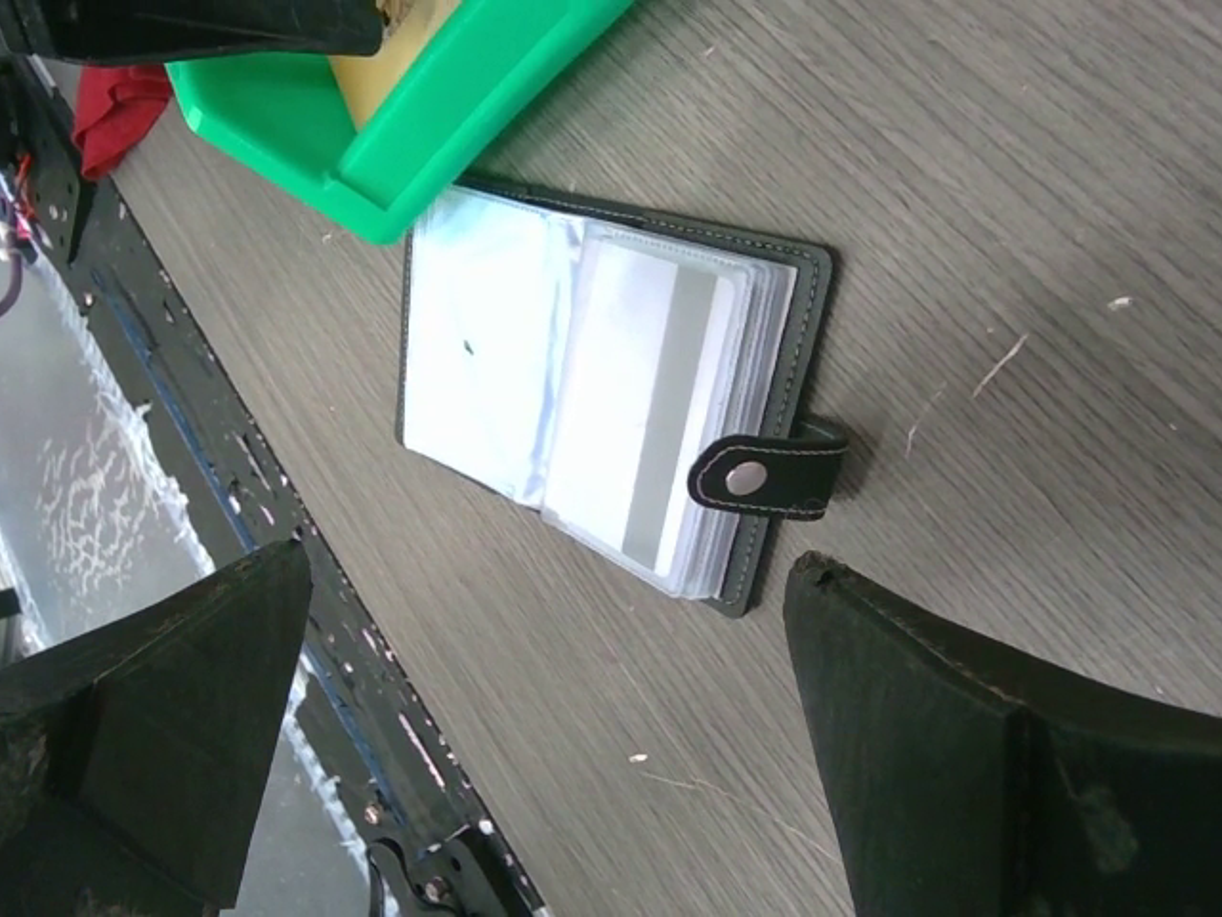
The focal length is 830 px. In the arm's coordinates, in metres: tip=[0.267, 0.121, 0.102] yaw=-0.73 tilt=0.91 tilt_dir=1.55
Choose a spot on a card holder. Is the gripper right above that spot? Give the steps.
Card holder: at (762, 476)
Spot straight below the gripper: (696, 506)
Gap right in the image ~ 0.012 m
Gap up in the image ~ 0.007 m
Image right, in the arm's axes = (cos(yaw), sin(yaw)) = (cos(-0.73), sin(-0.73)) = (0.745, -0.667)
Image up, in the arm's axes = (-sin(yaw), cos(yaw)) = (0.667, 0.745)
Move = gap right * image right + gap up * image up = 0.012 * (0.745, -0.667) + 0.007 * (0.667, 0.745) = (0.014, -0.003) m
Target = tip + move = (0.267, 0.121) + (0.014, -0.003) = (0.281, 0.118) m
Distance to move = sqrt(0.014**2 + (-0.003)**2) = 0.014 m
Lined up (within 0.02 m)? 0.014 < 0.02, so yes
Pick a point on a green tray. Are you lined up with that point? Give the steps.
Green tray: at (262, 104)
Spot straight below the gripper: (696, 506)
Gap right in the image ~ -0.138 m
Gap up in the image ~ 0.100 m
Image right, in the arm's axes = (cos(yaw), sin(yaw)) = (cos(-0.73), sin(-0.73)) = (0.745, -0.667)
Image up, in the arm's axes = (-sin(yaw), cos(yaw)) = (0.667, 0.745)
Move = gap right * image right + gap up * image up = -0.138 * (0.745, -0.667) + 0.100 * (0.667, 0.745) = (-0.036, 0.167) m
Target = tip + move = (0.267, 0.121) + (-0.036, 0.167) = (0.231, 0.288) m
Distance to move = sqrt((-0.036)**2 + 0.167**2) = 0.171 m
Lined up (within 0.02 m)? 0.171 >= 0.02, so no
